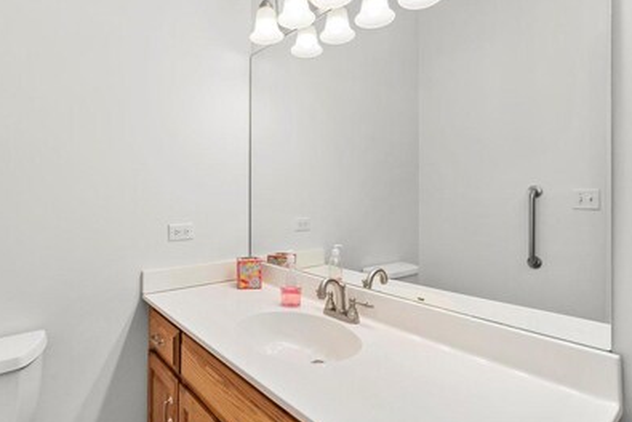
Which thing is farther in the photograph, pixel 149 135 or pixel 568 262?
pixel 149 135

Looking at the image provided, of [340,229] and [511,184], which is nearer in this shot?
[511,184]

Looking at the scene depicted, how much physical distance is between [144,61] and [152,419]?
1530mm

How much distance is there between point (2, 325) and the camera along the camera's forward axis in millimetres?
1241

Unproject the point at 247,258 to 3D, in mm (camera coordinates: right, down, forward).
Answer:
(-349, 225, 1835)

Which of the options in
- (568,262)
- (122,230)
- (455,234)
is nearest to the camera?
(568,262)

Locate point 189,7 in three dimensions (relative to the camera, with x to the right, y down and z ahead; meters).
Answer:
(-0.59, -0.94, 1.68)

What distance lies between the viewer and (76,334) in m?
1.41

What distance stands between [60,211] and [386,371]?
4.15 ft

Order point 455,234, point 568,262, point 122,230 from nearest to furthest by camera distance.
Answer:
point 568,262 < point 455,234 < point 122,230

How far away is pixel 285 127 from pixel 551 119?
1.07 meters

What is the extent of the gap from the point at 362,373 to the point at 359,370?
0.06ft

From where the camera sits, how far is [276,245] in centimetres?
183

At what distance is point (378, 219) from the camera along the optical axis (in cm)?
145

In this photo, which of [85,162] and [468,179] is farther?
[85,162]

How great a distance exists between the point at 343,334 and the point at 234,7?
5.28 ft

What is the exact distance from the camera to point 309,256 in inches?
67.0

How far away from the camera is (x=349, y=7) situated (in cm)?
150

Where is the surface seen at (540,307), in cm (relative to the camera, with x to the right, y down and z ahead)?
(56, 24, 107)

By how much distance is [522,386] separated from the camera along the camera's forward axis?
97 centimetres

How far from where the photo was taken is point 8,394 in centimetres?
113

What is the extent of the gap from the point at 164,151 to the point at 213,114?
31 centimetres

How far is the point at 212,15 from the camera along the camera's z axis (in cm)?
176
